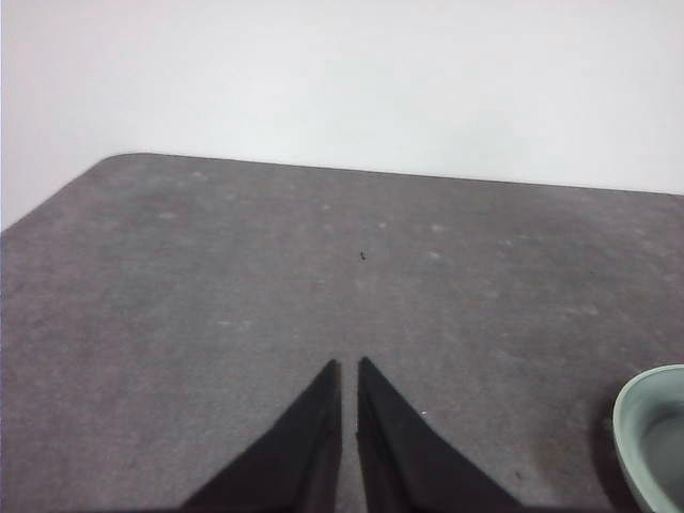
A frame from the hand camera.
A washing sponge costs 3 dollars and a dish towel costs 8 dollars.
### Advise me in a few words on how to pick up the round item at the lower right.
Grip the rim gently, keeping it level.

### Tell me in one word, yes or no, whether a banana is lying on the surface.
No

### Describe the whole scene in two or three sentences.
A mostly empty dark grey surface stretches back to a plain white background. A pale green bowl is partly visible at the lower right edge, and dark gripper fingers reach in from the bottom. There is a tiny dark speck near the middle of the surface.

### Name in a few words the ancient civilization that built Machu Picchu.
The Inca civilization

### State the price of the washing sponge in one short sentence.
The washing sponge costs 3 dollars.

### What's the distance from my viewpoint to the point at (649, 426)?
31.4 cm

